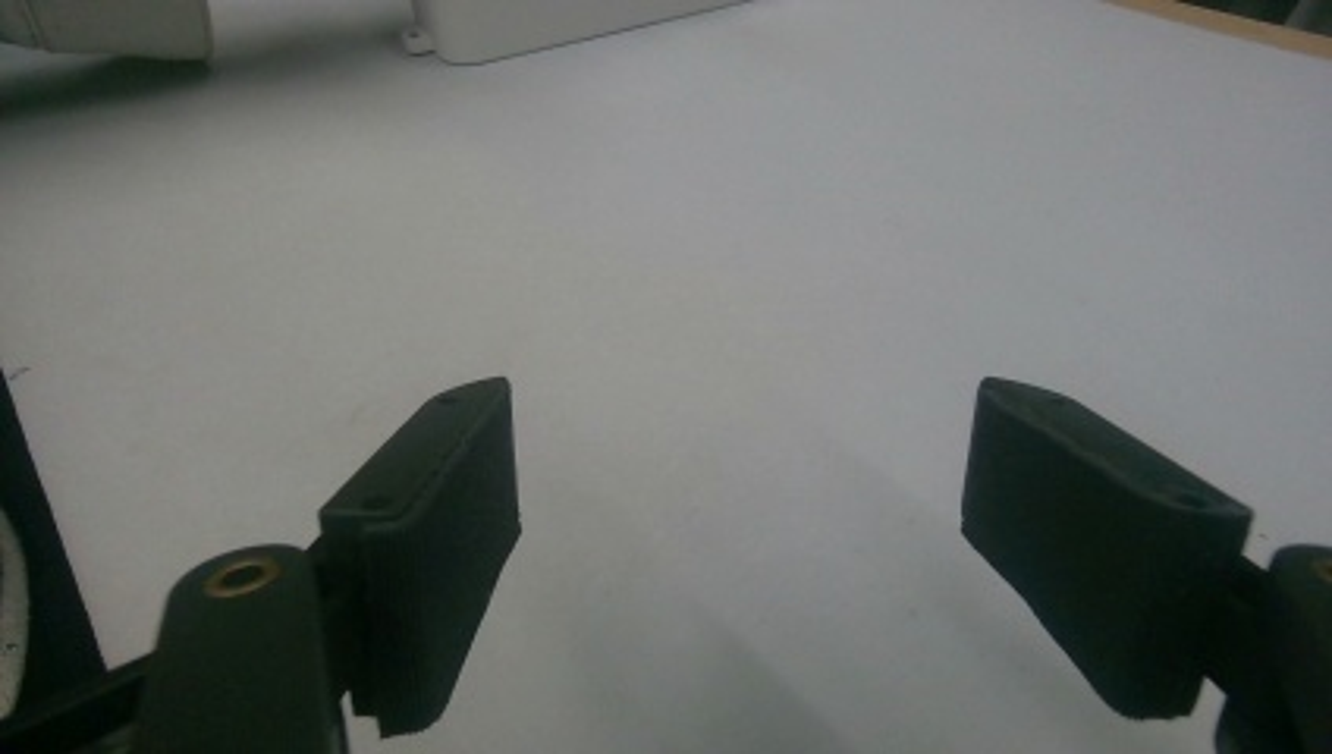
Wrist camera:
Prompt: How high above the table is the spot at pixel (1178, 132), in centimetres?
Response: About 0.0 cm

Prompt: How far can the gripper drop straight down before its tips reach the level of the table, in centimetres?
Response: About 5.1 cm

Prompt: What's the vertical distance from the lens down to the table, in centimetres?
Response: About 13.8 cm

